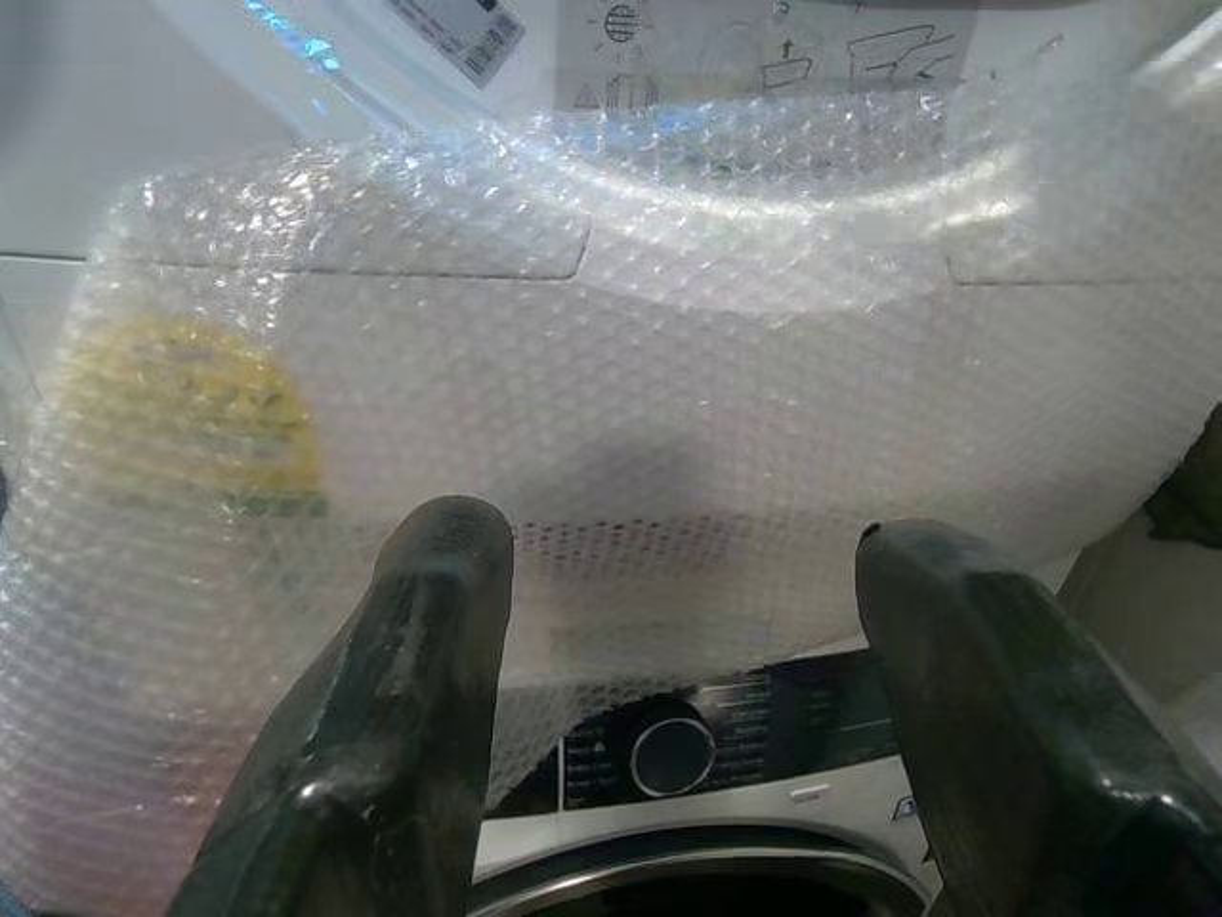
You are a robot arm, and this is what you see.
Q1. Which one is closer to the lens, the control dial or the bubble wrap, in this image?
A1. The bubble wrap.

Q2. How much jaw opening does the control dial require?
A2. Approximately 48 mm.

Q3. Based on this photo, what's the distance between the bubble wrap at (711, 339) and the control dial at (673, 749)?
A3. Approximately 255 mm.

